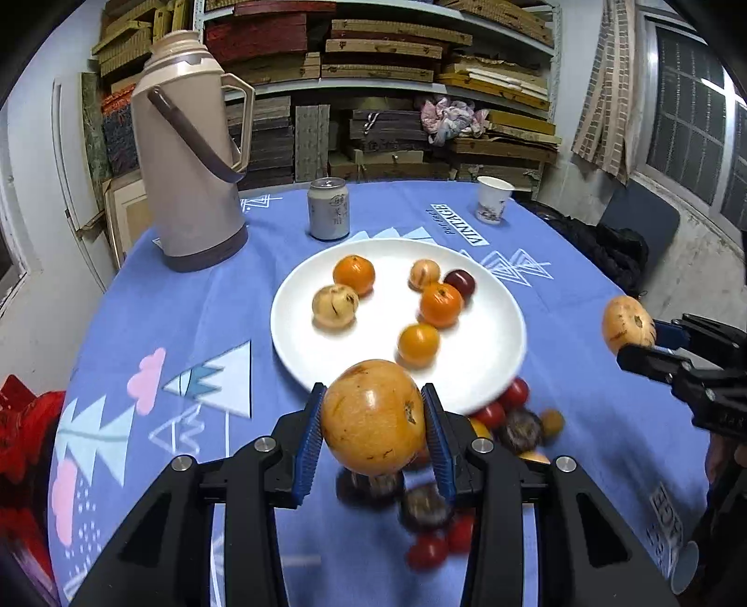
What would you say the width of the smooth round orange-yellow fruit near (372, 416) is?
about 37 millimetres
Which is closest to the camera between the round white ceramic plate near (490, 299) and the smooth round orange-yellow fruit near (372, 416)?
the smooth round orange-yellow fruit
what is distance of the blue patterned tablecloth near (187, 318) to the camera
about 307 millimetres
